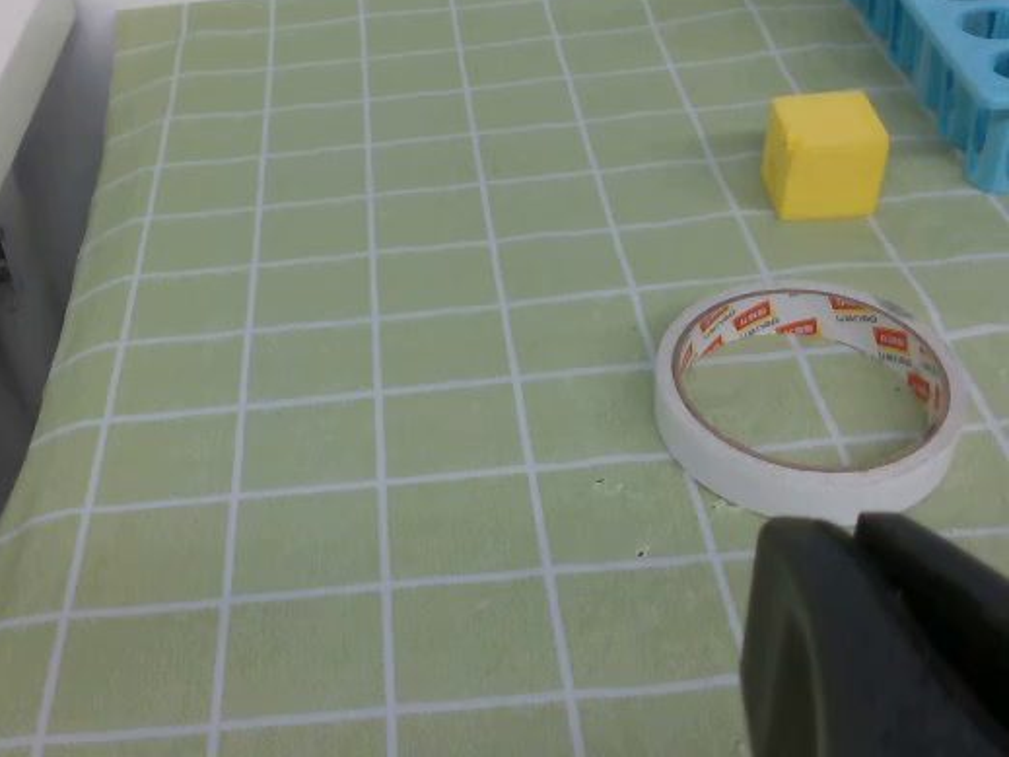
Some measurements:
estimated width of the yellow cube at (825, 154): 4.6 centimeters.
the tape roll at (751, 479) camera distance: 36.0 centimeters.
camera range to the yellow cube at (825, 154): 45.4 centimeters.
